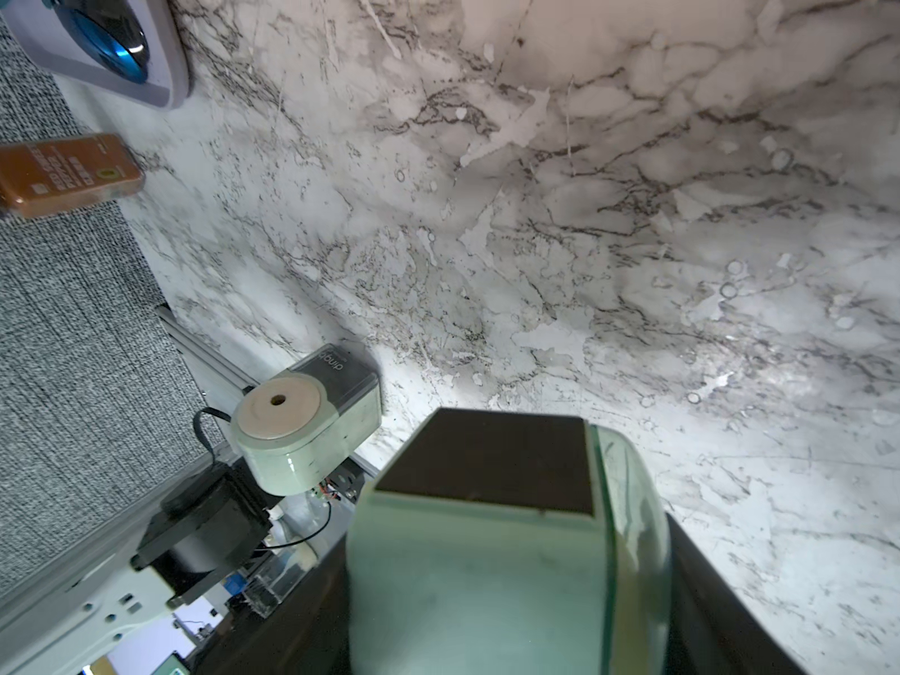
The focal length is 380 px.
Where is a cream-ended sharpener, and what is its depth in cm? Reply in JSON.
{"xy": [303, 420], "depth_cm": 24.4}
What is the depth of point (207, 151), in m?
0.271
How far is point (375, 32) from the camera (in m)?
0.157
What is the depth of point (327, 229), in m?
0.238
